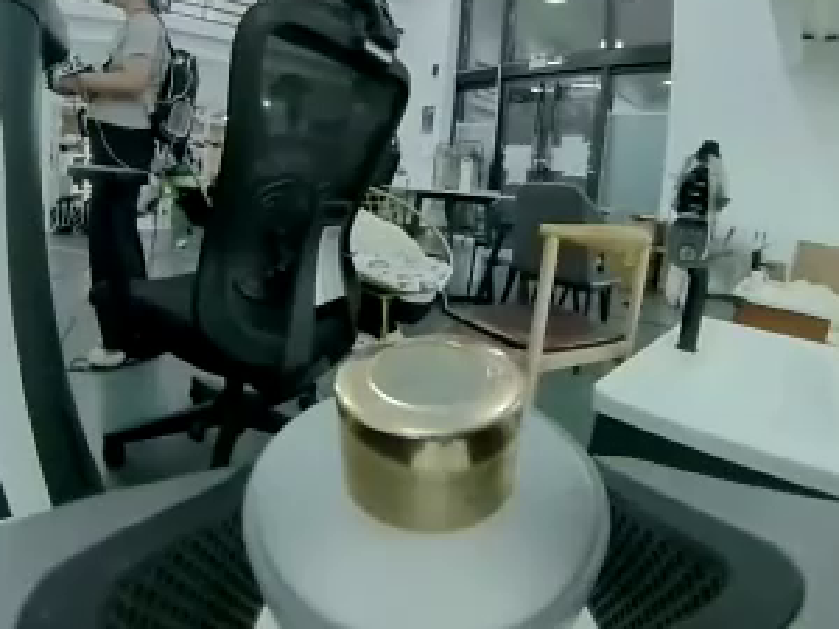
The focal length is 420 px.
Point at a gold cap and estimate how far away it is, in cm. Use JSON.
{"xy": [434, 406], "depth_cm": 5.4}
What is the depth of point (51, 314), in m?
0.423
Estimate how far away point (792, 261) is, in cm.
315.4
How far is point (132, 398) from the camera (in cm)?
118.2
